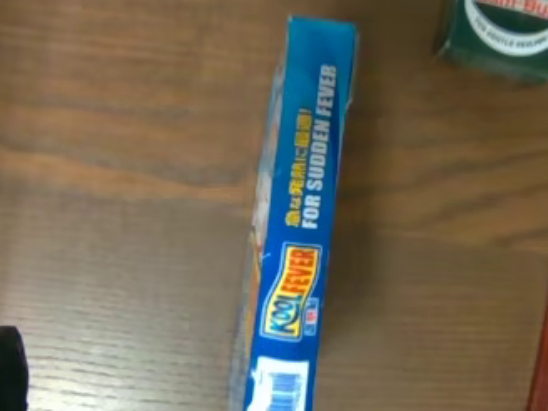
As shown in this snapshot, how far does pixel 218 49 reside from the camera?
0.295 metres

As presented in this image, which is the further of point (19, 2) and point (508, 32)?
point (19, 2)

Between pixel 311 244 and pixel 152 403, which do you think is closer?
pixel 311 244

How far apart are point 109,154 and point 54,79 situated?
0.051m

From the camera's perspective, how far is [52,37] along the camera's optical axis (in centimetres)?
29.5

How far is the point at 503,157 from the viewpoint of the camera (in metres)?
0.295

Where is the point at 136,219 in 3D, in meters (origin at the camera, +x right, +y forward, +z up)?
(-0.074, 0.295, -0.007)

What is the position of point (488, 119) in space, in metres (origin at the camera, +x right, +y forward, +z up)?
(0.119, 0.295, 0.048)

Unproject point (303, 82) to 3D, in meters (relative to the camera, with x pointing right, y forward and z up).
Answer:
(0.010, 0.190, 0.044)

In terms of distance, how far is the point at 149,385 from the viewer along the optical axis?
0.968 ft

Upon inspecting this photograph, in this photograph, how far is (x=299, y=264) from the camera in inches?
7.48

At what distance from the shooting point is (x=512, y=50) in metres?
0.268

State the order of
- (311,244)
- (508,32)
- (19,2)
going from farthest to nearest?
(19,2), (508,32), (311,244)

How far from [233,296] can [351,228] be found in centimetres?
7.4

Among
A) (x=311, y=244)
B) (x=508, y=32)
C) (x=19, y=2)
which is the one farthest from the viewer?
(x=19, y=2)

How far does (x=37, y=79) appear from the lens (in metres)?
0.295

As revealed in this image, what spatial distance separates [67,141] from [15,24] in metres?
0.071

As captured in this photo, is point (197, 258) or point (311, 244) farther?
point (197, 258)

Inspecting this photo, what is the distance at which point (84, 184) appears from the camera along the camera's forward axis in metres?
0.295

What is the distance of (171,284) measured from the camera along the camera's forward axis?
29.5cm

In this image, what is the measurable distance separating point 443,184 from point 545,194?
0.058 meters

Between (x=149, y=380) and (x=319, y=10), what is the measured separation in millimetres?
220

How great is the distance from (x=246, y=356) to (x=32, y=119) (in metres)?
0.182
